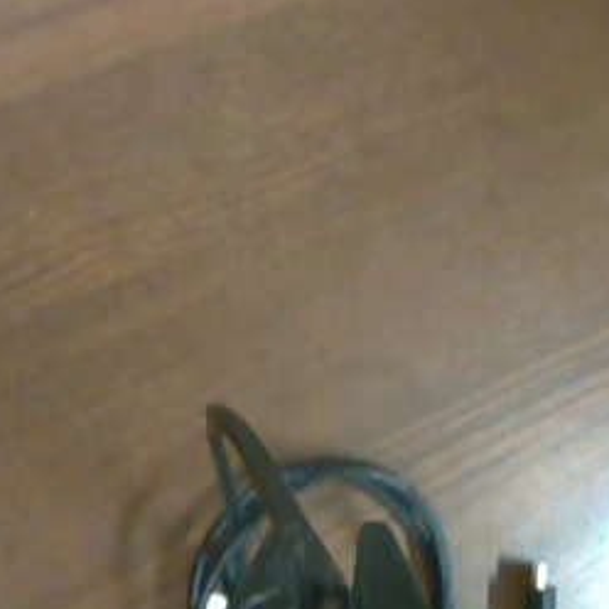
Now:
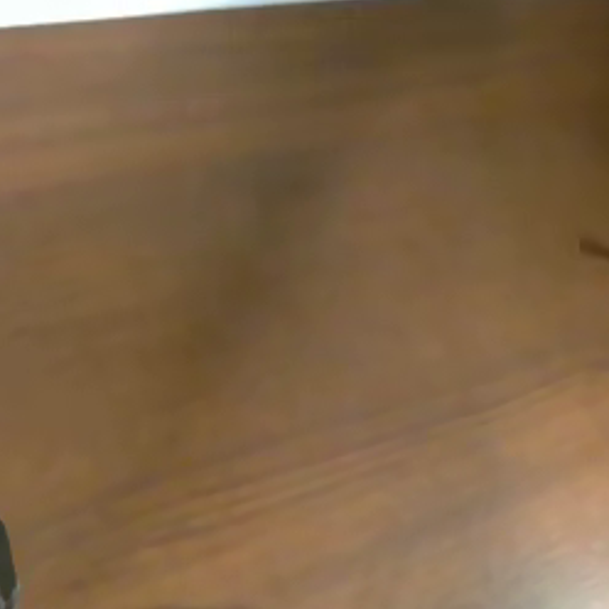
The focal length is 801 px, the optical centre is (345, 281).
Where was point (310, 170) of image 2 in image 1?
[343, 34]
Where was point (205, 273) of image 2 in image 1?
[208, 219]
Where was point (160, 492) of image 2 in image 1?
[184, 551]
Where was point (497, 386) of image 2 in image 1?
out of view
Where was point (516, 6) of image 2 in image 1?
out of view
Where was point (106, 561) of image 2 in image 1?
out of view
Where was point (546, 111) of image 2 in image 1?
out of view
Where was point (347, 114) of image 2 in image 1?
out of view
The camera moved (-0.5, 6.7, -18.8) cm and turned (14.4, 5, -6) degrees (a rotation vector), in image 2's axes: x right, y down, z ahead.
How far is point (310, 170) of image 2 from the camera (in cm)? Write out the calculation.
Match in image 1: (343, 34)
Lens distortion: small
Without the rotation = (343, 34) rotated by (-14.4, -5, 6) degrees = (289, 240)
Parallax in y = 240 - 170 = 70 px
Pixels from centre = 240 - 281 = -41 px
Depth = (focal length · move down - pixels from centre · move ahead) / parallax = (801 · 6.7 - (-41) · (-18.8)) / 70 = (5366.7 - 770.8) / 70 = 4595.9 / 70 = 65.7 cm
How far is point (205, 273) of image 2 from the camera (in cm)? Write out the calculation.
Match in image 1: (208, 219)
Lens distortion: small
Without the rotation = (208, 219) rotated by (-14.4, -5, 6) degrees = (130, 404)
Parallax in y = 404 - 273 = 131 px
Pixels from centre = 404 - 281 = 123 px
Depth = (focal length · move down - pixels from centre · move ahead) / parallax = (801 · 6.7 - 123 · (-18.8)) / 131 = (5366.7 - (-2312.4)) / 131 = 7679.1 / 131 = 58.6 cm
